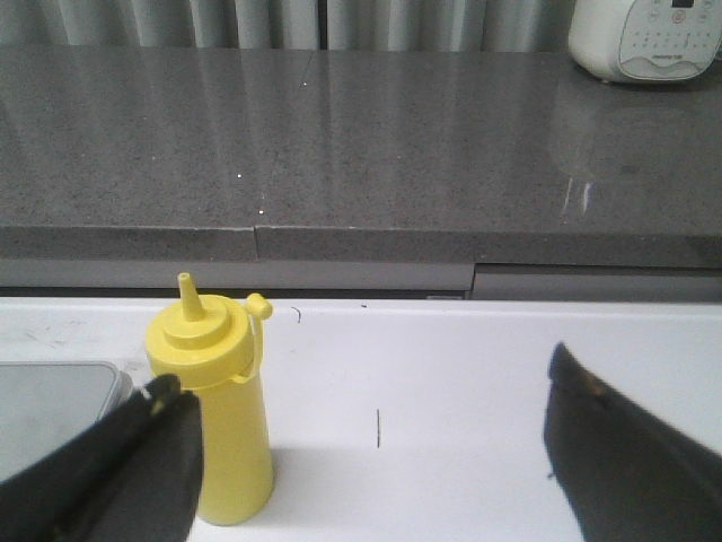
Seen from the camera, the surface at (481, 330) lies at a depth of 56 cm.
The actual distance between the surface at (85, 105) and the surface at (494, 273) is close to 63 cm.
In this image, the depth of the surface at (61, 457) is roughly 8 cm.
Going straight from the surface at (61, 457) to the surface at (481, 330) covers 51 cm.
Ranking the surface at (276, 47) and the surface at (494, 273) by depth, the farther comes out as the surface at (276, 47).
The picture puts the surface at (703, 273) at a depth of 58 cm.
The camera is separated from the surface at (443, 226) by 55 cm.
